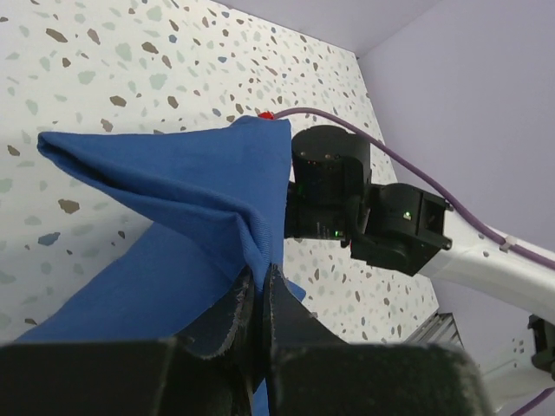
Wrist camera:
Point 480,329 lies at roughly eighty-three centimetres from the camera.
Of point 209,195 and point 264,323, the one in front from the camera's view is point 264,323.
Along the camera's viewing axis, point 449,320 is eighty-six centimetres out.
